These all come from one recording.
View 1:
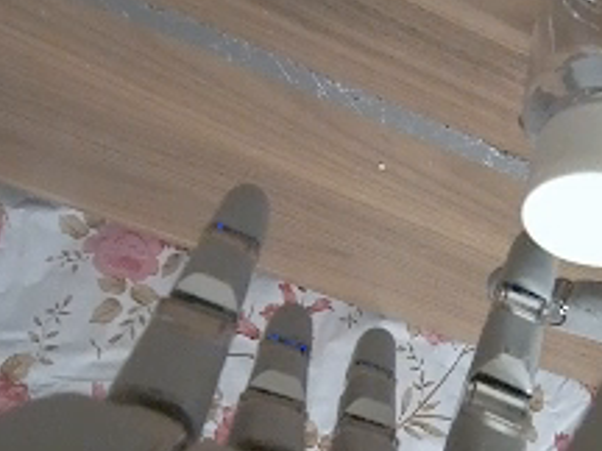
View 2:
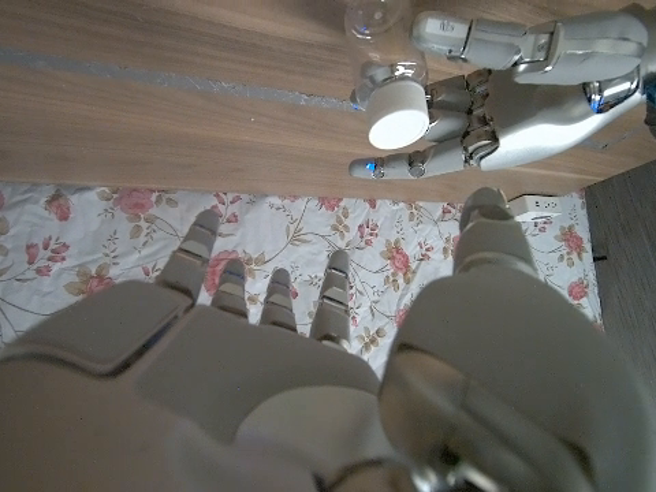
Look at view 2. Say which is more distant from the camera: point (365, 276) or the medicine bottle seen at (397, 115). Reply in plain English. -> Point (365, 276), I'd say.
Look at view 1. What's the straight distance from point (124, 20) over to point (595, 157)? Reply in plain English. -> Around 0.271 metres.
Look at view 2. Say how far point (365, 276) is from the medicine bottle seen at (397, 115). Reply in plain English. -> About 0.503 metres apart.
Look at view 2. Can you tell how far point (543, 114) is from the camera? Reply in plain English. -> The depth is 0.210 metres.
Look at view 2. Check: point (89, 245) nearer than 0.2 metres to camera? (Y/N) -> N
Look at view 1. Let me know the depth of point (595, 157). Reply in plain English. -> Approximately 0.150 metres.
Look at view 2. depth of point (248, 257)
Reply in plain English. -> Approximately 0.567 metres.
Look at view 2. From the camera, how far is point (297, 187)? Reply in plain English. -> Depth: 0.588 metres.
